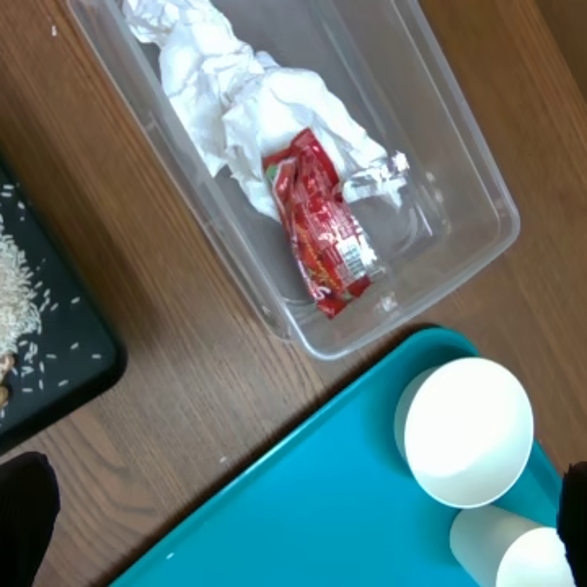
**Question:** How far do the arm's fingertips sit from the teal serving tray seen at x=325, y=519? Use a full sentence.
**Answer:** The teal serving tray seen at x=325, y=519 lies roughly 38 cm from the fingertips.

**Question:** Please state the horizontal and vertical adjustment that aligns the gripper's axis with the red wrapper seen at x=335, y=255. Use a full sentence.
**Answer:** To center the red wrapper seen at x=335, y=255 on the tool axis, the gripper moves 2 cm right and 8 cm down.

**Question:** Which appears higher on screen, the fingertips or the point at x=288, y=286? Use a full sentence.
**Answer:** In the 2D image, the point at x=288, y=286 appears higher than the fingertips.

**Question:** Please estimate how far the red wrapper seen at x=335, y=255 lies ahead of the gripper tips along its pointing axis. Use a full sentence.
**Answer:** For the fingertips to be even with the red wrapper seen at x=335, y=255, the arm must advance 31 cm.

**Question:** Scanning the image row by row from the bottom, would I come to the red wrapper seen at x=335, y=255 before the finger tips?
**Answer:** No.

